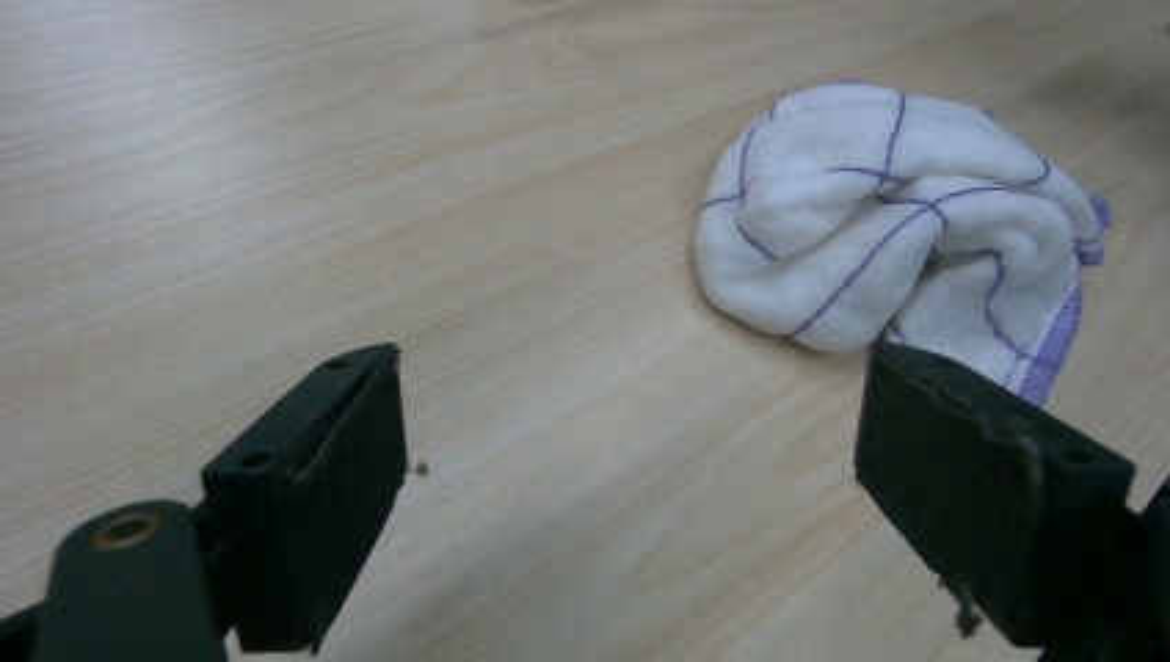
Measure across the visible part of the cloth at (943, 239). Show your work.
Real size ≈ 11.3 cm
Edges: (714, 182), (1078, 273)
Apparent size = √((1078 − 714)² + (273 − 182)²) = 375 px
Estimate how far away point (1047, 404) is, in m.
0.182
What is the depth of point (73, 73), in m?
0.198
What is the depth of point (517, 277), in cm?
17.8
